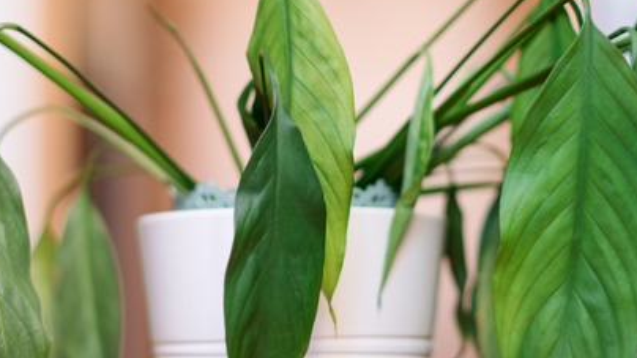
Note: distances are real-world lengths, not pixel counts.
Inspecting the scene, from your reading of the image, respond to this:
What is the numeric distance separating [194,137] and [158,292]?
2637 mm

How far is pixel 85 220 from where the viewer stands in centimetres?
76

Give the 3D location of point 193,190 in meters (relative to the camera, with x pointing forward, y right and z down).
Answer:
(0.68, -0.08, 0.01)

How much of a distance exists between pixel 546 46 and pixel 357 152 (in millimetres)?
2764

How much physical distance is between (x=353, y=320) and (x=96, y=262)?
24cm

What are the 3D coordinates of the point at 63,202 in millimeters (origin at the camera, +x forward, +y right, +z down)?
(2323, -580, 54)

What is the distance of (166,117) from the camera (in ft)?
10.8

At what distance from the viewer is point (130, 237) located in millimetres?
2845

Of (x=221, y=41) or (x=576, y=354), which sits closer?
(x=576, y=354)

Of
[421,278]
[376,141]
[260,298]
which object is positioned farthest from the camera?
[376,141]

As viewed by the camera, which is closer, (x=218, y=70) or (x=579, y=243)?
(x=579, y=243)

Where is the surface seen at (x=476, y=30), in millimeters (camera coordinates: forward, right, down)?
(3264, 491, -461)

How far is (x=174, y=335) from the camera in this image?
63 centimetres

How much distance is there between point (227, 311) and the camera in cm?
49

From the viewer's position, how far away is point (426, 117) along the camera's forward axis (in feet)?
1.94

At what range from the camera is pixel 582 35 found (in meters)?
0.52

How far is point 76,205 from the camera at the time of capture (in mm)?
761

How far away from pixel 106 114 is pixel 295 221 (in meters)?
0.21

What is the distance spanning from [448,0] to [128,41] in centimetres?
106

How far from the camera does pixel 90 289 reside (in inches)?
29.3

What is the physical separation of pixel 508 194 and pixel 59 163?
1924 mm

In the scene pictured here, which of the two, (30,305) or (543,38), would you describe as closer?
(30,305)

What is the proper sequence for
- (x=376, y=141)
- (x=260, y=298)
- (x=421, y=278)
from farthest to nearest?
(x=376, y=141) → (x=421, y=278) → (x=260, y=298)
